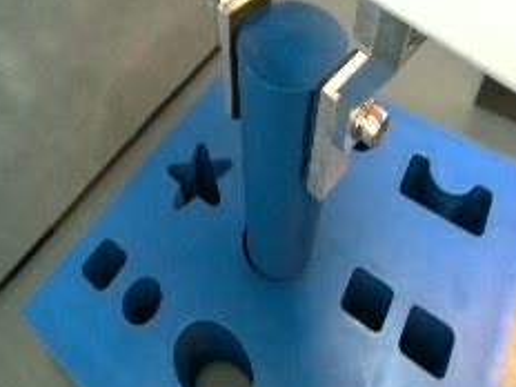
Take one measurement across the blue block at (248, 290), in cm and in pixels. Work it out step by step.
Physical size ≈ 25.1 cm
Edge pixels: (58, 265), (510, 325)
Apparent size = √((510 - 58)² + (325 - 265)²) = 456 px
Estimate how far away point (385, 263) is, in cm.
19.4
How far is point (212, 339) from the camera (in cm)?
20.2
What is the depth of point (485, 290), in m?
0.18
